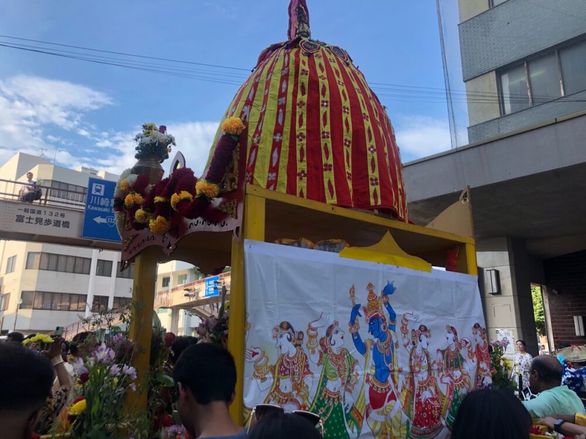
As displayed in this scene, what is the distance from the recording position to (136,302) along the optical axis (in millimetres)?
4938

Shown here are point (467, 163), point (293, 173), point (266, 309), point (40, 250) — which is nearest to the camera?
point (266, 309)

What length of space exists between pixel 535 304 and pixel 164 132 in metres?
29.2

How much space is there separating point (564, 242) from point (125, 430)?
10468 mm

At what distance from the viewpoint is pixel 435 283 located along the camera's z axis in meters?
5.13

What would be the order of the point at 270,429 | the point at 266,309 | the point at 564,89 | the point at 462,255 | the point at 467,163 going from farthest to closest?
the point at 564,89
the point at 467,163
the point at 462,255
the point at 266,309
the point at 270,429

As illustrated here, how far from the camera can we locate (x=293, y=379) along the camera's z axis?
367cm

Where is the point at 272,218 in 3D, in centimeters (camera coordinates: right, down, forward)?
(-21, -1, 471)

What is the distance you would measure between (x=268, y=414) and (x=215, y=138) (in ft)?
14.2

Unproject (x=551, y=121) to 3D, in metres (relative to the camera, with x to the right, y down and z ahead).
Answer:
(4.12, -1.57, 7.62)

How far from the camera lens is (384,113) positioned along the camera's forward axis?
5820mm

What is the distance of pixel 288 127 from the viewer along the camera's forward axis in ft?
15.9

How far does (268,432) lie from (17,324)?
3216cm

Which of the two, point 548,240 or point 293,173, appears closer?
point 293,173

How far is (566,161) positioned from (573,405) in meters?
4.81

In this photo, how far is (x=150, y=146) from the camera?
18.0 ft

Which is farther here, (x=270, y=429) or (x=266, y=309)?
(x=266, y=309)

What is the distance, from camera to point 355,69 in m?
5.87

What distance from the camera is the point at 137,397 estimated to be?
14.9 feet

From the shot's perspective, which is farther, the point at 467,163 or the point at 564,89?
the point at 564,89

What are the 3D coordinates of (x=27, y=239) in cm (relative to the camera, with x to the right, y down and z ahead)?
(-570, 43, 1023)

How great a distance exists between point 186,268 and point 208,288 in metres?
14.6

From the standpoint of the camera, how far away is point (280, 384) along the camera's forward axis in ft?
11.8
